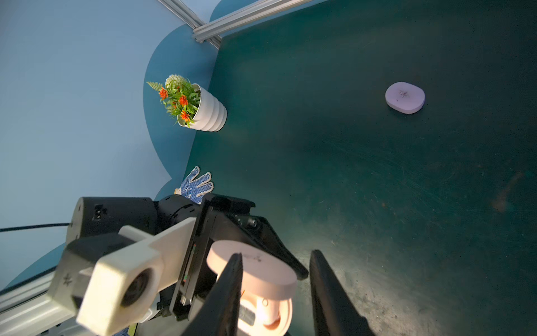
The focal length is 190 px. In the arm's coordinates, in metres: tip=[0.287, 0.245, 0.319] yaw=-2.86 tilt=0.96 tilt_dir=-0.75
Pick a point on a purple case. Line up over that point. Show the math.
Purple case: pixel (405, 97)
Where the gripper would land: (371, 229)
Offset right in the picture ≈ 0.088 m
Offset up in the picture ≈ 0.199 m
Picture right, in the arm's axes = (cos(yaw), sin(yaw)) = (cos(-2.86), sin(-2.86)) = (-0.961, -0.278)
Picture up, in the arm's axes = (-sin(yaw), cos(yaw)) = (0.278, -0.961)
Move = offset right × picture right + offset up × picture up = 0.088 × (-0.961, -0.278) + 0.199 × (0.278, -0.961) = (-0.029, -0.216) m
New position = tip + move = (0.287, 0.245) + (-0.029, -0.216) = (0.258, 0.029) m
Distance to move = √((-0.029)² + (-0.216)²) = 0.218 m
Lined up to begin with (within 0.02 m)? 0.218 ≥ 0.02, so no
